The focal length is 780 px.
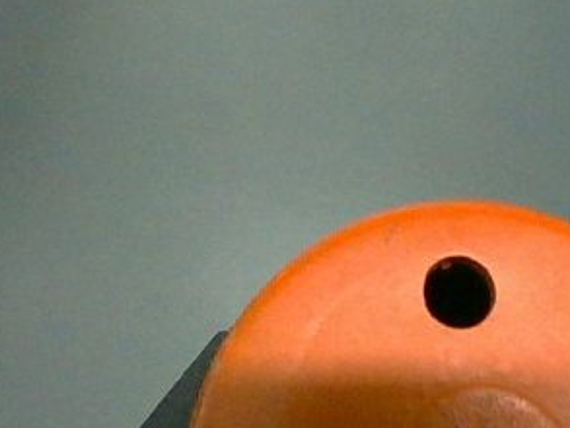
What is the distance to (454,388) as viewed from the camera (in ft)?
0.225

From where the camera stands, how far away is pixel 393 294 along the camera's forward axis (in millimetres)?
68

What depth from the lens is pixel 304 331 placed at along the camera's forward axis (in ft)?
0.228

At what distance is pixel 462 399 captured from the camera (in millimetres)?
69

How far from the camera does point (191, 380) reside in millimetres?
78

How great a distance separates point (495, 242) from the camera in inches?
2.65

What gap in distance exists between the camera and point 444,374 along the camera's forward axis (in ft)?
0.225

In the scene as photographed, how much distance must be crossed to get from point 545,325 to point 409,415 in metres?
0.014

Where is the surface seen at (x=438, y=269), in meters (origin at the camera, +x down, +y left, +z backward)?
(0.005, -0.014, -0.069)

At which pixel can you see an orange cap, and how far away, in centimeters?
(485,427), 6.9 centimeters

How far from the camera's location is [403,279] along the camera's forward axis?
68mm

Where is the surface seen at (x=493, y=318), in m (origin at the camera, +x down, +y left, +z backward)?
(0.009, -0.018, -0.068)
